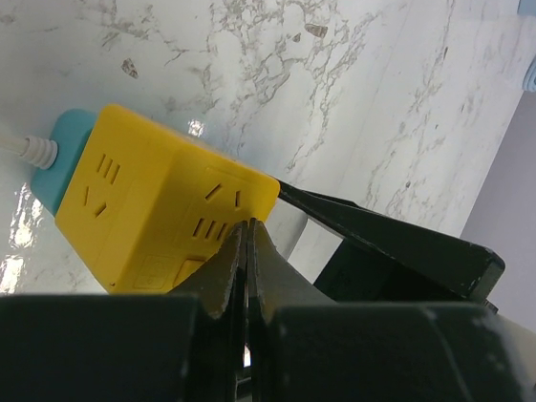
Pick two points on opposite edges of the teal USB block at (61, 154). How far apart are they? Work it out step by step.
True span ≈ 4.5 cm
Edge pixels: (41, 202), (80, 110)
Span in pixels = √((80 − 41)² + (202 − 110)²) = 100 px
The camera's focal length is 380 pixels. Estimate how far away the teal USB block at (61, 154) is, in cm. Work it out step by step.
Distance from the camera = focal length × true span ÷ span in pixels = 380 × 4.5 ÷ 100 = 17.1 cm
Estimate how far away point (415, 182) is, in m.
0.496
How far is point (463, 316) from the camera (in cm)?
3.3
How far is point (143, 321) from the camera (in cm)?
3.3
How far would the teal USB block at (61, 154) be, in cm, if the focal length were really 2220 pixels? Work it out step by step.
Distance from the camera = focal length × true span ÷ span in pixels = 2220 × 4.5 ÷ 100 = 99.9 cm
